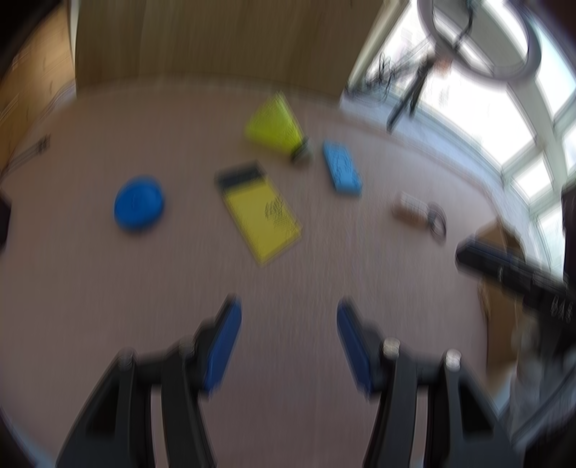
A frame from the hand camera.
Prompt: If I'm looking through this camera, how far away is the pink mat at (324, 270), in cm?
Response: Approx. 19.5 cm.

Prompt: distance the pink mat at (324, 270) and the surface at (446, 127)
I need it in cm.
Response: Approx. 68.4 cm.

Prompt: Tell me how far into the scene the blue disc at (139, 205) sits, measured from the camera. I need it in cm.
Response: Approx. 15.5 cm.

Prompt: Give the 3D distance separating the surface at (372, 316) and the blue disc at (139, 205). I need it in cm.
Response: Approx. 23.0 cm.

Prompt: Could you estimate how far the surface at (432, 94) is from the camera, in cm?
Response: Approx. 42.1 cm.

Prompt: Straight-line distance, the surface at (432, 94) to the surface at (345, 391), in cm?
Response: Approx. 70.7 cm.

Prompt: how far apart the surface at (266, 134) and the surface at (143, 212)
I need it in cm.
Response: Approx. 14.2 cm.

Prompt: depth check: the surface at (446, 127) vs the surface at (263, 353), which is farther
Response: The surface at (446, 127).

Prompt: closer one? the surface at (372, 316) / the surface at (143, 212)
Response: The surface at (143, 212).

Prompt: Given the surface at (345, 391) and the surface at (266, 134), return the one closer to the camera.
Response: The surface at (345, 391).

